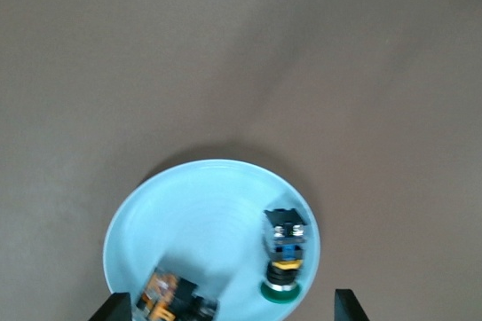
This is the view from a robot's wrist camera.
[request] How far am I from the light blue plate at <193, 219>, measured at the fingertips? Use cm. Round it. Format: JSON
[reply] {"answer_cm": 15}
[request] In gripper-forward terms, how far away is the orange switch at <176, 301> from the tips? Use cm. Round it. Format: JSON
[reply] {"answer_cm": 12}
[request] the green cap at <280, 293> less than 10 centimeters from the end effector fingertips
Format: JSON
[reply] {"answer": false}
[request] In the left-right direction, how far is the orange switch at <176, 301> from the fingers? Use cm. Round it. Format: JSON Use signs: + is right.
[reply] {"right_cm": -6}
